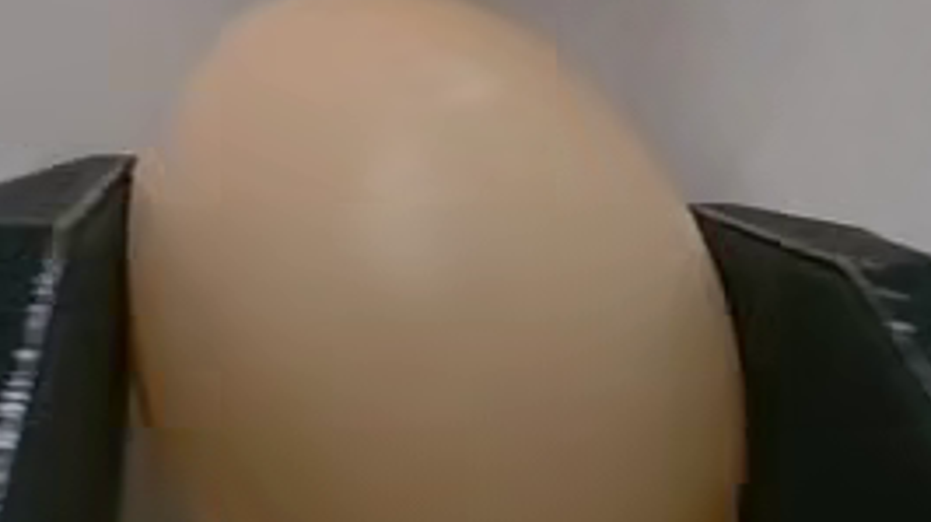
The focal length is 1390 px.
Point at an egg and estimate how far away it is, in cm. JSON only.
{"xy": [439, 348], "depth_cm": 7.9}
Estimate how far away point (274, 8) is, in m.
0.106
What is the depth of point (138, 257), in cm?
9.2
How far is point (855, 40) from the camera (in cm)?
12.2
